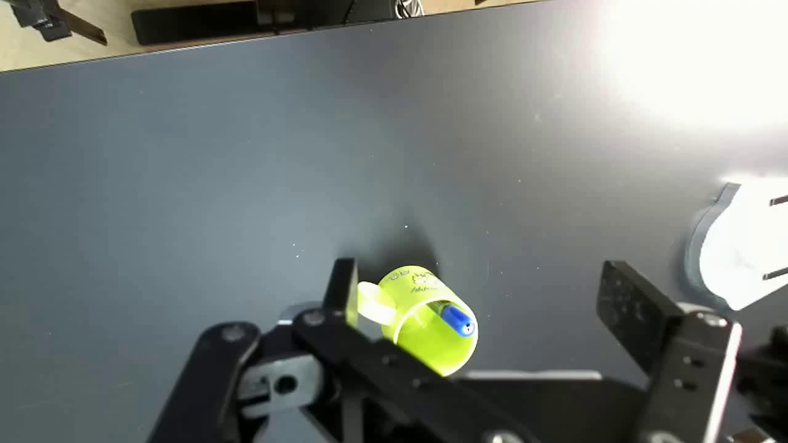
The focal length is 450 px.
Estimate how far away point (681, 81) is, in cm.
55.2
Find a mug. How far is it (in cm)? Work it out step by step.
Location: (395, 299)
Edges: (382, 280), (468, 359)
Apparent size = sqrt((468 - 382)**2 + (359 - 280)**2) = 117 px
Actual size ~ 12.2 cm
Distance from the camera = focal length * actual size / apparent size = 450 * 12.2 / 117 = 46.9 cm
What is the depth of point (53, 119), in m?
0.379
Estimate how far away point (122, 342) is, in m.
0.442
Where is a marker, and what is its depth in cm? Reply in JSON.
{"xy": [450, 312], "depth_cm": 40.5}
